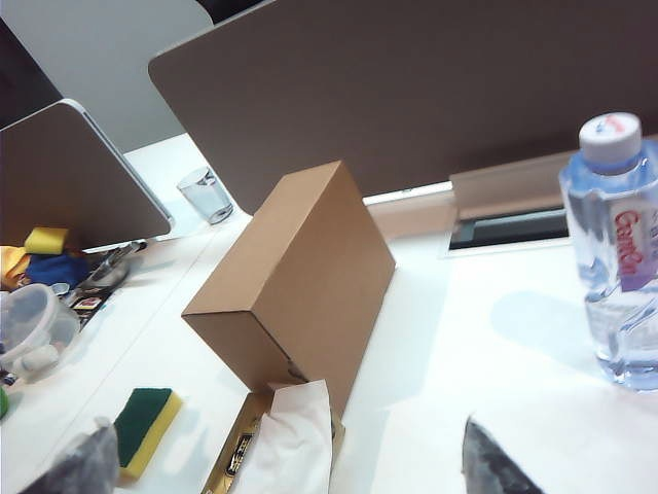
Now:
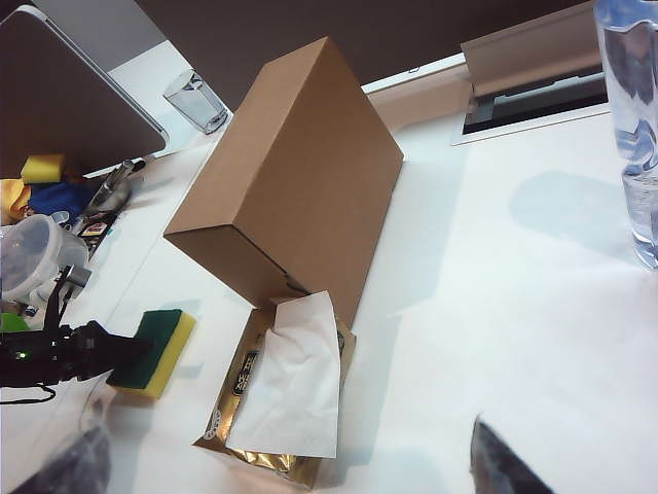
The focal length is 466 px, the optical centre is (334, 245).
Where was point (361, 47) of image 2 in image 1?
[364, 168]
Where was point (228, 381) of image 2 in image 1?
[220, 463]
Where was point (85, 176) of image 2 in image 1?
[85, 251]
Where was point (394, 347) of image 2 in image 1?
[381, 441]
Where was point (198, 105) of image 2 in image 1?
[208, 198]
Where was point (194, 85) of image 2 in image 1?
[208, 182]
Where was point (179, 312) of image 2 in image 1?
[169, 391]
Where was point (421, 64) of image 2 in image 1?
[413, 186]
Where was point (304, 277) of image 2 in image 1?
[305, 365]
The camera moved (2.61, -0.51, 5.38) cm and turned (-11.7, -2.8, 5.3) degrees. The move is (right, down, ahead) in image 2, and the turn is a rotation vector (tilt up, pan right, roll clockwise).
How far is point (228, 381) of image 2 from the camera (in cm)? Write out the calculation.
Match in image 1: (220, 463)
Lens distortion: small
Without the rotation = (220, 463) rotated by (11.7, 2.8, -5.3) degrees = (266, 362)
Parallax in x = 266 − 228 = 38 px
Pixels from centre = 266 − 334 = -68 px
Depth = (focal length × move right − pixels from centre × move ahead) ÷ parallax = (466 × 2.61 − (-68) × 5.38) ÷ 38 = (1216.26 − (-365.84)) ÷ 38 = 1582.1 ÷ 38 = 41.6 cm
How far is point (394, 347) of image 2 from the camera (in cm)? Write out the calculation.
Match in image 1: (381, 441)
Lens distortion: small
Without the rotation = (381, 441) rotated by (11.7, 2.8, -5.3) degrees = (413, 332)
Parallax in x = 413 − 394 = 19 px
Pixels from centre = 413 − 334 = 79 px
Depth = (focal length × move right − pixels from centre × move ahead) ÷ parallax = (466 × 2.61 − 79 × 5.38) ÷ 19 = (1216.26 − 425.02) ÷ 19 = 791.24 ÷ 19 = 41.6 cm
